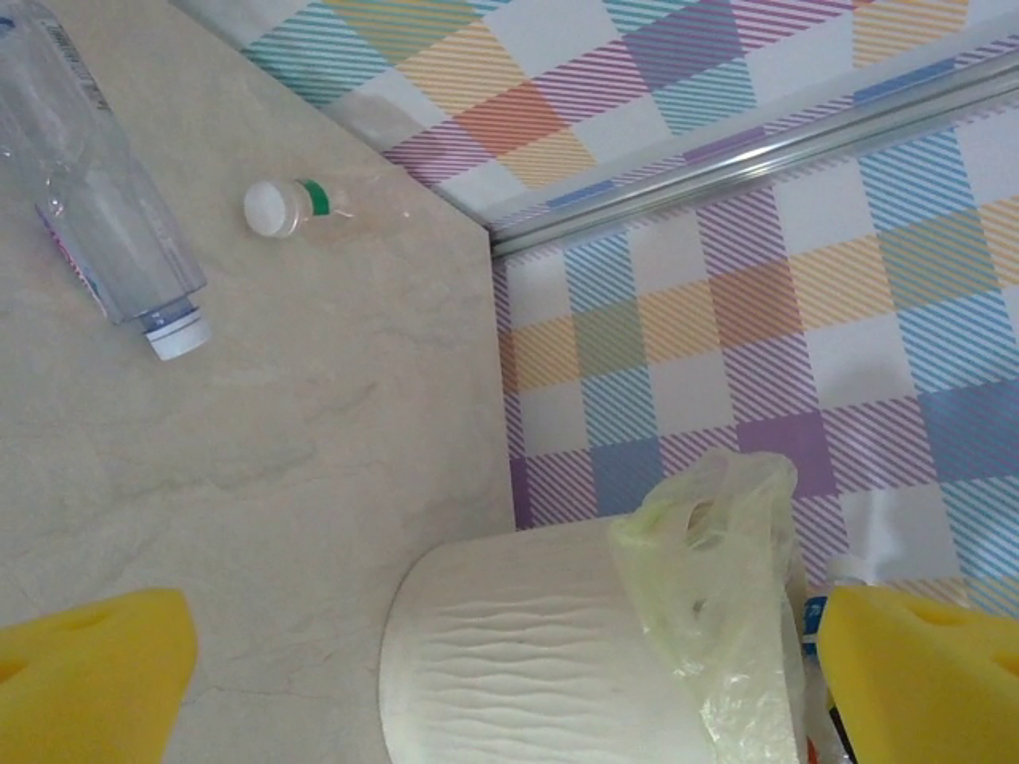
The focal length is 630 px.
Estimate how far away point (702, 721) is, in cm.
34.6
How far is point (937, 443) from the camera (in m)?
0.603
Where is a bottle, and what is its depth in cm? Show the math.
Pixel: (104, 214)
Endpoints: (37, 209), (131, 155)
Size in pixels = √((131 - 37)² + (209 - 155)²) = 108 px
Actual size ≈ 5.6 cm
Depth = focal length × actual size / size in pixels = 630 × 5.6 / 108 = 32.7 cm
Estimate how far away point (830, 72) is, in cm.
60.0
